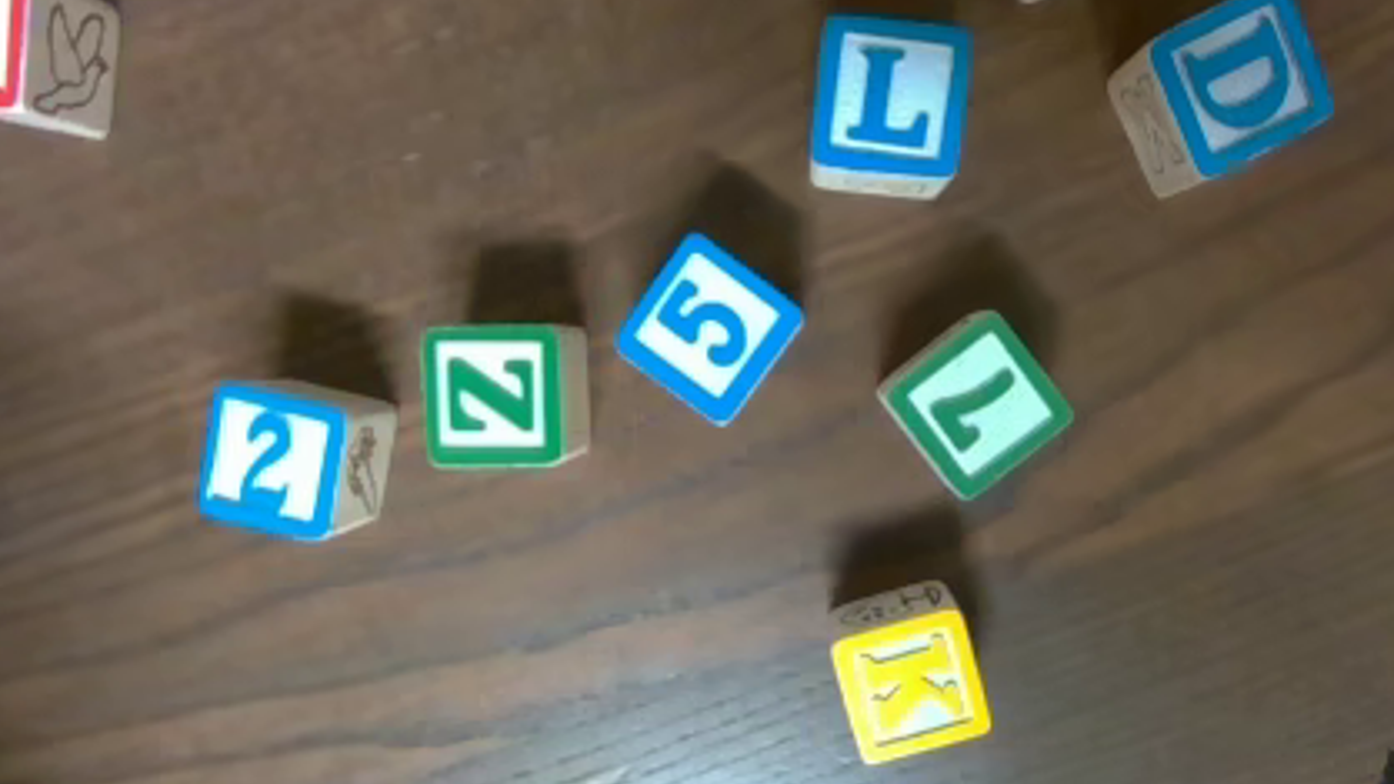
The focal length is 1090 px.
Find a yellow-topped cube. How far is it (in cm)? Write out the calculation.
Location: (902, 652)
Edge pixels: (886, 596), (928, 748)
Apparent size = sqrt((928 - 886)^2 + (748 - 596)^2) = 158 px
True size: about 3.6 cm
Depth = focal length * true size / apparent size = 1090 * 3.6 / 158 = 24.8 cm
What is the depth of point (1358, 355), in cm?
26.0
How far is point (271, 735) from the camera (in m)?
0.277
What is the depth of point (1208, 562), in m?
0.269
